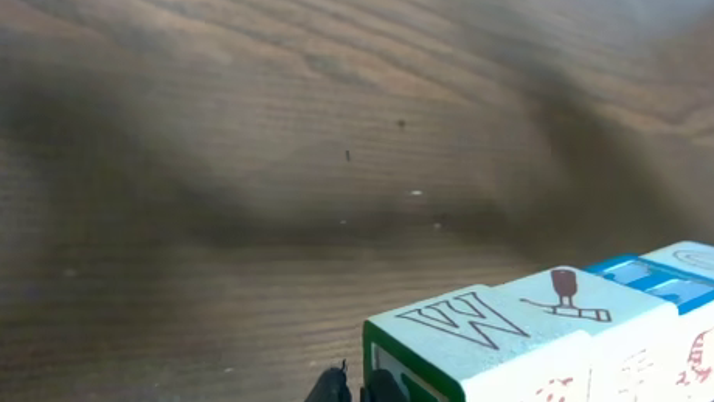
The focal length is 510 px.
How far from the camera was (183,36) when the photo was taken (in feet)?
0.640

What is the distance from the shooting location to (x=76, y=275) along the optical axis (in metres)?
0.149

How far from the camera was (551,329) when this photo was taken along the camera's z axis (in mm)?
94

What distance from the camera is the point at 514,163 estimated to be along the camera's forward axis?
27.6 centimetres

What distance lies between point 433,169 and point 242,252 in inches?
4.14

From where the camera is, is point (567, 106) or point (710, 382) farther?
point (567, 106)

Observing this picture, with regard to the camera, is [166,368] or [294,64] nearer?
[166,368]

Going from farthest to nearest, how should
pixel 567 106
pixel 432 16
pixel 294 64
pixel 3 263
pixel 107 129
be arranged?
pixel 567 106 > pixel 432 16 > pixel 294 64 > pixel 107 129 > pixel 3 263

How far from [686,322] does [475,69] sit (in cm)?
20.6

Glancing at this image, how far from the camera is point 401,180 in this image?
0.229 metres

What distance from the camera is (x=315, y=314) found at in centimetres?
18.6

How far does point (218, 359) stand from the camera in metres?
0.162

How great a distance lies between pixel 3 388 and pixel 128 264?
4.5 cm

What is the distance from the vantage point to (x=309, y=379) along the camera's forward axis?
176 millimetres

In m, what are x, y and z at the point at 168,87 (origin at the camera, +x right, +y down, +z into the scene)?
(-0.069, -0.041, 0.185)

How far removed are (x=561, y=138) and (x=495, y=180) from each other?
2.90 inches

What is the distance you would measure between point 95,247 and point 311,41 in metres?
0.128

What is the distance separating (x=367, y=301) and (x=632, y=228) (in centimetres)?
21.0

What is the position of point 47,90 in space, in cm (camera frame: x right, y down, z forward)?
(-9.9, -3.5, 16.2)

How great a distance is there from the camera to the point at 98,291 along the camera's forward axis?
151 mm

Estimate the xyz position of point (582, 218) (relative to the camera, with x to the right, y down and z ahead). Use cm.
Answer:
(13.2, 1.0, 29.4)

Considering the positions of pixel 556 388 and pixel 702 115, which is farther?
pixel 702 115

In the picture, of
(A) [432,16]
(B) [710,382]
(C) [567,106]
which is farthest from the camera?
(C) [567,106]
